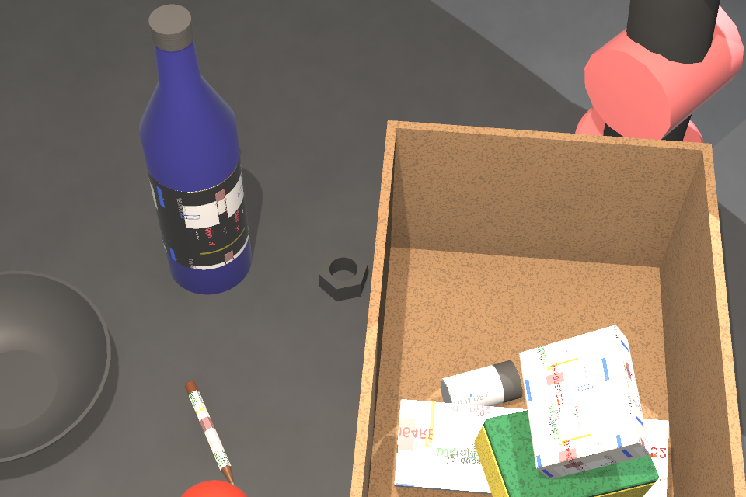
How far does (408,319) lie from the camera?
42.20 inches

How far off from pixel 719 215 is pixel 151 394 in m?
0.549

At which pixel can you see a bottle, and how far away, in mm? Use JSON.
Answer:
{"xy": [193, 165], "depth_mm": 938}

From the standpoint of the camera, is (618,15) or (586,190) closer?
(586,190)

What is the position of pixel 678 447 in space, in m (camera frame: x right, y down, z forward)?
(0.245, 0.160, 0.978)

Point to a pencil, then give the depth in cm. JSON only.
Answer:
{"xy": [209, 430], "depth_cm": 100.1}

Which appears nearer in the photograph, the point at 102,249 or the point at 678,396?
the point at 678,396

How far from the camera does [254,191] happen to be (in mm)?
1154

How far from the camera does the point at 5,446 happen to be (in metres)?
0.988

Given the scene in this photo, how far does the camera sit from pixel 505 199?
1044mm

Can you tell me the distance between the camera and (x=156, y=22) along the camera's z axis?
2.823 ft

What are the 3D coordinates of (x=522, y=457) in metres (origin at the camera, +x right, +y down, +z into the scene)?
(0.107, 0.150, 0.873)

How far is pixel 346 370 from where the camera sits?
1.045 meters

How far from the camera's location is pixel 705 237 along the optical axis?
940 mm

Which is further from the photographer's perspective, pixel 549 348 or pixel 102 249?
pixel 102 249

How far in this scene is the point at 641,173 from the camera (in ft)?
3.283

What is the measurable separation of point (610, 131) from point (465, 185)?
0.176m

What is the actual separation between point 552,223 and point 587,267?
0.068m

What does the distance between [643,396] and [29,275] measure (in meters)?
0.532
